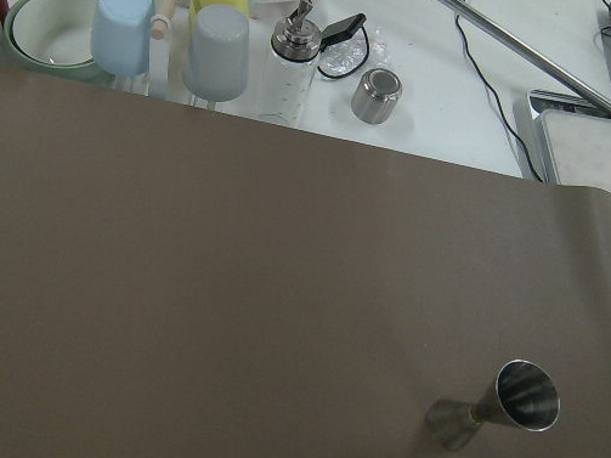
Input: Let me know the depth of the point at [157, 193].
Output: about 530 mm
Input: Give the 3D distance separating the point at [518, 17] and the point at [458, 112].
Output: about 271 mm
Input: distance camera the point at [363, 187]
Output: about 590 mm
